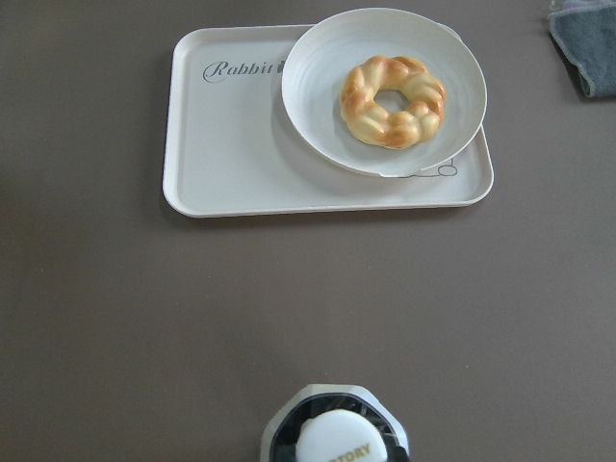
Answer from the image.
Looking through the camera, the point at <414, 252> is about 0.40 m away.
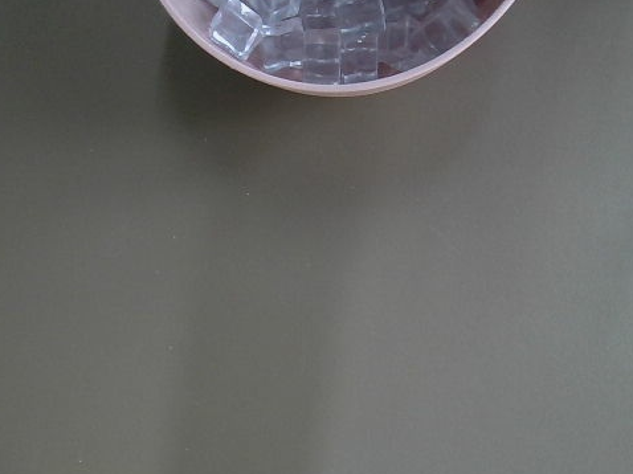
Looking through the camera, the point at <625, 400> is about 0.35 m away.
